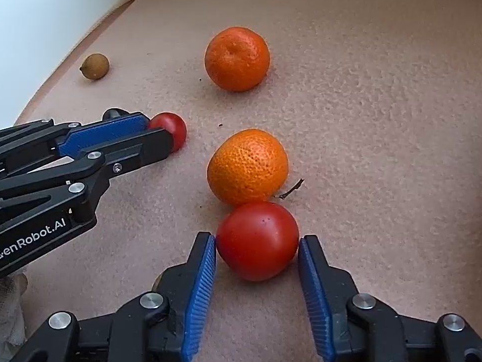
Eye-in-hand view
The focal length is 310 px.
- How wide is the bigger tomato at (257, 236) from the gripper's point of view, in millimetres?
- 32 millimetres
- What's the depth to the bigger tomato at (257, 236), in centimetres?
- 11.2 centimetres
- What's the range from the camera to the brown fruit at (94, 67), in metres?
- 0.262 metres
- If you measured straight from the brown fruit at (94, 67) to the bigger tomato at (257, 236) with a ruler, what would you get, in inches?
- 9.8 inches
